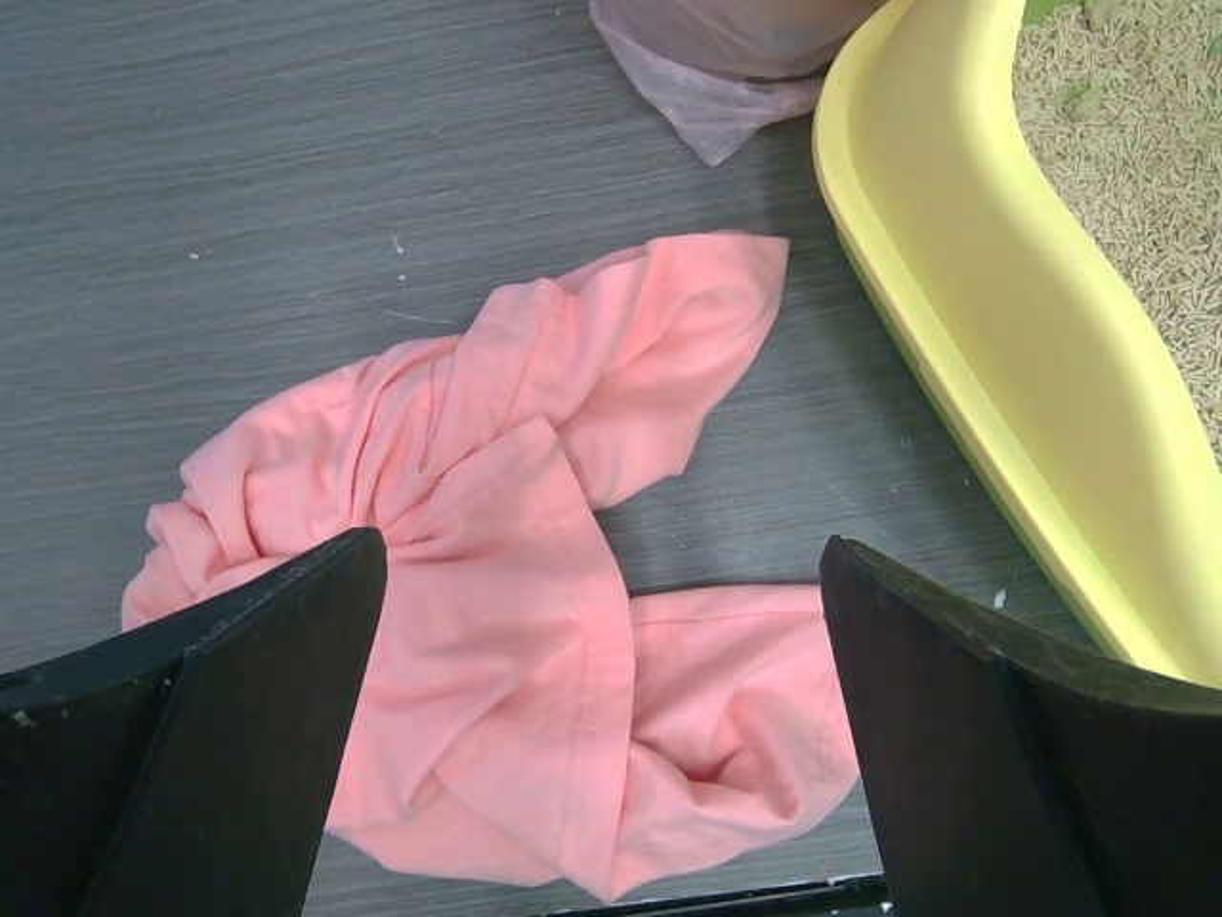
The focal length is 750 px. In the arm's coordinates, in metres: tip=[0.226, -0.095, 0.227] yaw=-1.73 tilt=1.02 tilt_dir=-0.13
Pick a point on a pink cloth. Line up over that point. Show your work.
Pink cloth: at (554, 725)
Where the gripper would land: (618, 559)
Gap right in the image: about -0.027 m
Gap up in the image: about -0.071 m
Image right, in the arm's axes = (cos(yaw), sin(yaw)) = (cos(-1.73), sin(-1.73)) = (-0.159, -0.987)
Image up, in the arm's axes = (-sin(yaw), cos(yaw)) = (0.987, -0.159)
Move = gap right * image right + gap up * image up = -0.027 * (-0.159, -0.987) + (-0.071) * (0.987, -0.159) = (-0.066, 0.038) m
New position = tip + move = (0.226, -0.095) + (-0.066, 0.038) = (0.160, -0.057) m
Distance to move = sqrt((-0.066)^2 + 0.038^2) = 0.076 m
Lined up already (within 0.02 m)? 0.076 >= 0.02, so no
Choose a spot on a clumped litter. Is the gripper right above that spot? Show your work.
Clumped litter: at (1117, 77)
Where the gripper would land: (618, 559)
Gap right in the image: about 0.243 m
Gap up in the image: about 0.239 m
Image right, in the arm's axes = (cos(yaw), sin(yaw)) = (cos(-1.73), sin(-1.73)) = (-0.159, -0.987)
Image up, in the arm's axes = (-sin(yaw), cos(yaw)) = (0.987, -0.159)
Move = gap right * image right + gap up * image up = 0.243 * (-0.159, -0.987) + 0.239 * (0.987, -0.159) = (0.197, -0.278) m
New position = tip + move = (0.226, -0.095) + (0.197, -0.278) = (0.423, -0.373) m
Distance to move = sqrt(0.197^2 + (-0.278)^2) = 0.341 m
Lined up (within 0.02 m)? 0.341 >= 0.02, so no
